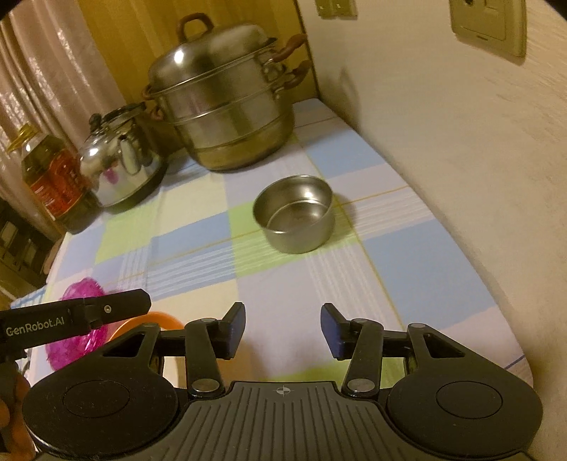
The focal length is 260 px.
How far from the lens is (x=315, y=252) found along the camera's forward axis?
35.4 centimetres

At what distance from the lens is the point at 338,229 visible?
1.207 ft

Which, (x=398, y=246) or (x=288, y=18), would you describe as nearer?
(x=398, y=246)

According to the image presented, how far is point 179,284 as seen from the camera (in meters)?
0.386

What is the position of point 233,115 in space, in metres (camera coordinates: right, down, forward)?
(-0.087, -0.230, 0.427)

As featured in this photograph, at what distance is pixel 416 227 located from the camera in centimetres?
33.1

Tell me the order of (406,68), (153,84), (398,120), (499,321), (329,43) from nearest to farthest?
(499,321), (406,68), (398,120), (153,84), (329,43)

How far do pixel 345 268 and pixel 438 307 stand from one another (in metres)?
0.126

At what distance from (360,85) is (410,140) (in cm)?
16.9

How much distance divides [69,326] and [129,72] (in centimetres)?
68.7

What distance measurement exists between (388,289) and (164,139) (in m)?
0.681

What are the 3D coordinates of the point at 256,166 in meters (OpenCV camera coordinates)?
(-0.052, -0.160, 0.524)

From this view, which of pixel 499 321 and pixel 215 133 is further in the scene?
pixel 215 133

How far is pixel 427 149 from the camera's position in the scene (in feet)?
1.005

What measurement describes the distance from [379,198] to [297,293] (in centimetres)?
19.2

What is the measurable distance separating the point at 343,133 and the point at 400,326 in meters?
0.415

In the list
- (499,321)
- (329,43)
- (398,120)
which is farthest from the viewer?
(329,43)

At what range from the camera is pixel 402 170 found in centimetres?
40.3

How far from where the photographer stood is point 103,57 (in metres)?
0.432

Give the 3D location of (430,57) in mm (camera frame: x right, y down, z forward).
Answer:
(166, -208, 205)

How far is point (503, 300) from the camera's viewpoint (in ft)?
0.734

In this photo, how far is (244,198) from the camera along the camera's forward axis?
0.469 m

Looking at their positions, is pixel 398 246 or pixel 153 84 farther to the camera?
pixel 153 84
